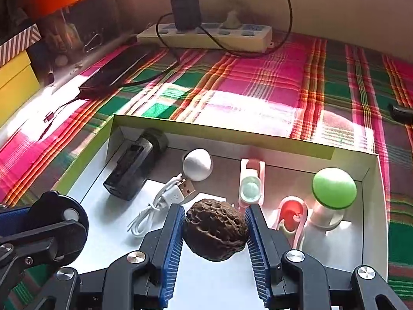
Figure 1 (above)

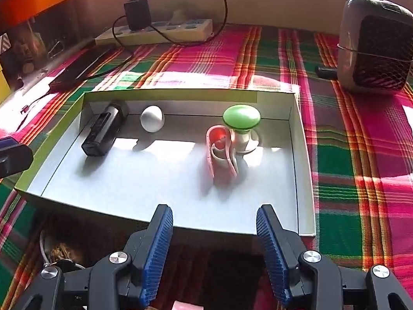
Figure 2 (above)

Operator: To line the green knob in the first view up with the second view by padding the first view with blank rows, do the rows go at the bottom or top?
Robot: bottom
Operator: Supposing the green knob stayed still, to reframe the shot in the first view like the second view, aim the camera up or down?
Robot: down
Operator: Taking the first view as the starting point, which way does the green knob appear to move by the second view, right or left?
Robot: left
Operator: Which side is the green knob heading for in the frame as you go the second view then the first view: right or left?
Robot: right
